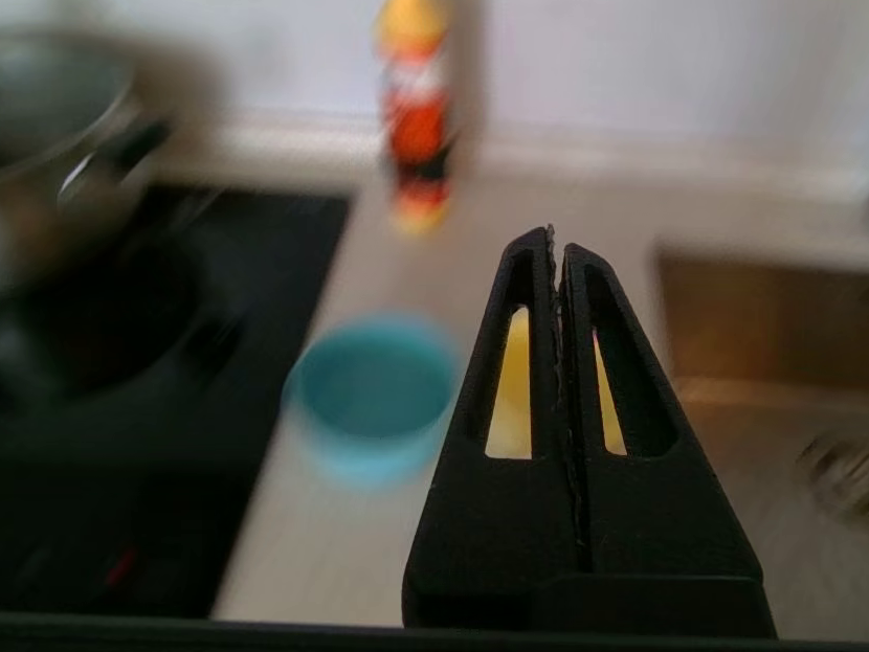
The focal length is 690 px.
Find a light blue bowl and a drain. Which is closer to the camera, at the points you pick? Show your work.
Light blue bowl: pixel (373, 381), depth ≈ 51.4 cm
Drain: pixel (856, 486), depth ≈ 73.4 cm
Compare the depths: 51.4 < 73.4
Closer to the camera: light blue bowl
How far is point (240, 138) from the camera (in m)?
0.711
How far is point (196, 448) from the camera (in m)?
0.479
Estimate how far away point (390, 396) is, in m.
0.508
